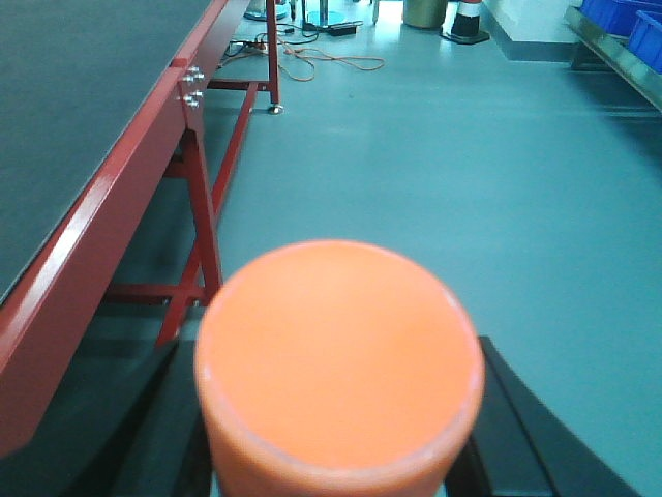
> How far is the orange cylinder at x=339, y=357 from pixel x=592, y=256? I need it in m.
1.90 m
> Would pixel x=40, y=322 be farther from the viewpoint than the orange cylinder at x=339, y=357? Yes or no?
yes
> Out of pixel x=158, y=338 and pixel x=405, y=184, which one is the farther away?
pixel x=405, y=184
> How far away does pixel x=319, y=270 sit from the point where this was shot? I need it in m.
0.10 m
